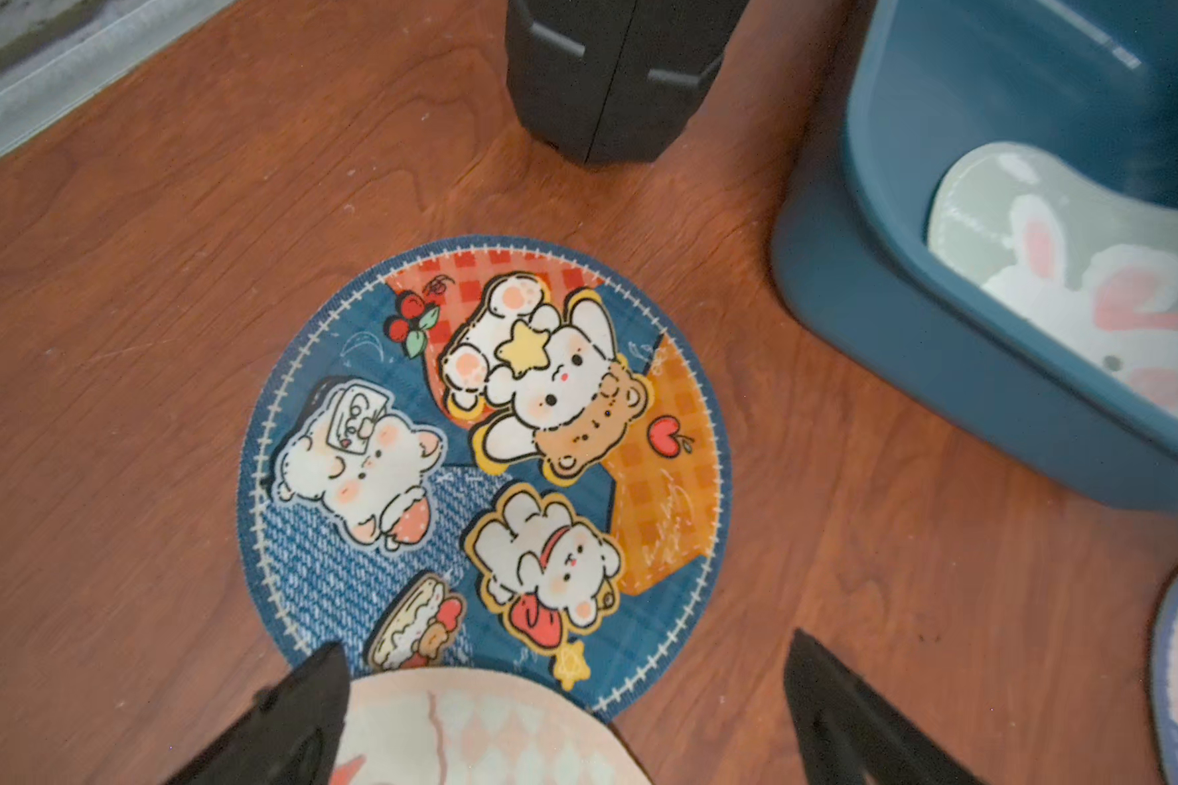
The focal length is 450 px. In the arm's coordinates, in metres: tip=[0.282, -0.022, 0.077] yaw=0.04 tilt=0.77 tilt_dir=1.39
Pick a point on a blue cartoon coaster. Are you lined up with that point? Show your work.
Blue cartoon coaster: at (485, 496)
Where the gripper would land if it went straight down: (531, 602)
Offset right in the picture ~ -0.019 m
Offset up in the picture ~ 0.036 m
Picture right, in the arm's axes = (cos(yaw), sin(yaw)) = (cos(0.04), sin(0.04)) = (0.999, 0.040)
Picture up, in the arm's axes = (-sin(yaw), cos(yaw)) = (-0.040, 0.999)
Move = offset right * picture right + offset up * picture up = -0.019 * (0.999, 0.040) + 0.036 * (-0.040, 0.999) = (-0.020, 0.035) m
New position = tip + move = (0.282, -0.022) + (-0.020, 0.035) = (0.262, 0.013) m
Length of the move = sqrt((-0.020)**2 + 0.035**2) = 0.040 m
Lined up (within 0.02 m)? 0.040 >= 0.02, so no
